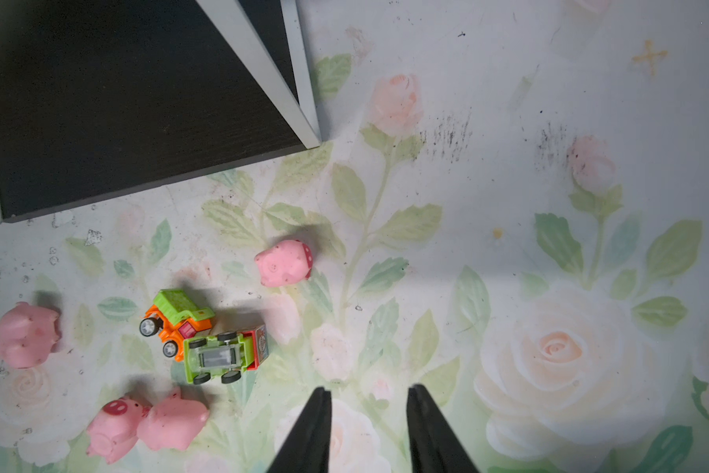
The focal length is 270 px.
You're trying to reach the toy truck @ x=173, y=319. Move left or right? Left, that's it.
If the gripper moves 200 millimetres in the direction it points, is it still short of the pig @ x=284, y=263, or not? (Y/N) N
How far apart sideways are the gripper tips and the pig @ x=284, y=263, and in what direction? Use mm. Estimate: 58 millimetres to the left.
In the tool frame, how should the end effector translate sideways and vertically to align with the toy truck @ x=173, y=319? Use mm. You'd move 145 millimetres to the left and 51 millimetres down.
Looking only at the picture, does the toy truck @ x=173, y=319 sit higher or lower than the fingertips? The toy truck @ x=173, y=319 is higher in the picture.
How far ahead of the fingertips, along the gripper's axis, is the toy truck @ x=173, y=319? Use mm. Around 93 millimetres forward.
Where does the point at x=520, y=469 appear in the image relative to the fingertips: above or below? In the image, the point at x=520, y=469 is below the fingertips.
